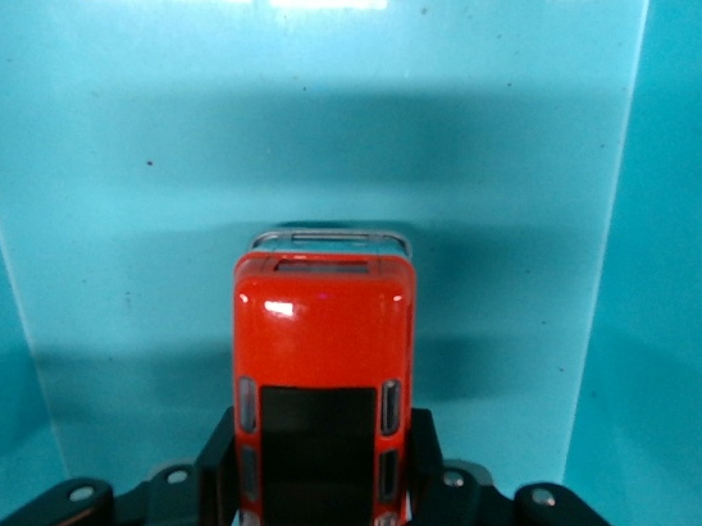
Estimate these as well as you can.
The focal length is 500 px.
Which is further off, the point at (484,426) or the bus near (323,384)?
The point at (484,426)
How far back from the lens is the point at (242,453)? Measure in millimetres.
~131 millimetres
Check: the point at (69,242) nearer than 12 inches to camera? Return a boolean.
True
